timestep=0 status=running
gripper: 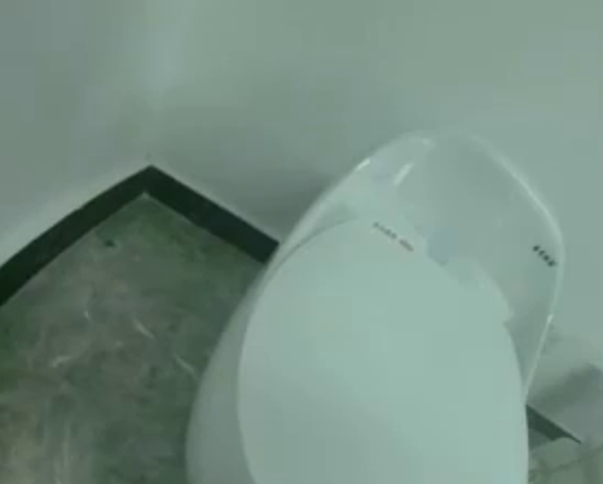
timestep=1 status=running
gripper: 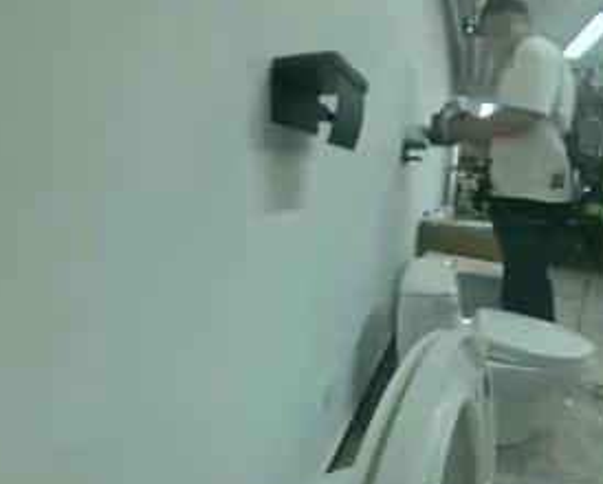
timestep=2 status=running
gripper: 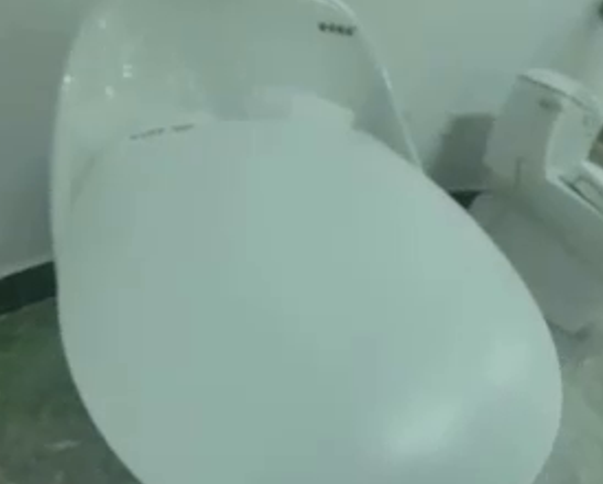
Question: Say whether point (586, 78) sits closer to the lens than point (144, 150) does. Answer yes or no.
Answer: No

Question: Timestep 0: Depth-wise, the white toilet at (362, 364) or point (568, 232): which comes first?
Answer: The white toilet at (362, 364)

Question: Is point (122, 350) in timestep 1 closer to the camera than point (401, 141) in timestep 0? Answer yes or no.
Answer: Yes

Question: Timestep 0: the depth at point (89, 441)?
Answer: 45.8cm

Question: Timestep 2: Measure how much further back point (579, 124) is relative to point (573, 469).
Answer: 36.5cm

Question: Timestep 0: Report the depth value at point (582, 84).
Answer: 55.2cm

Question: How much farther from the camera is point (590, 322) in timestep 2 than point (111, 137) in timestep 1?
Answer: 53.8cm

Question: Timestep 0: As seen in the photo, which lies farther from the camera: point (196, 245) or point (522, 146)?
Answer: Point (196, 245)

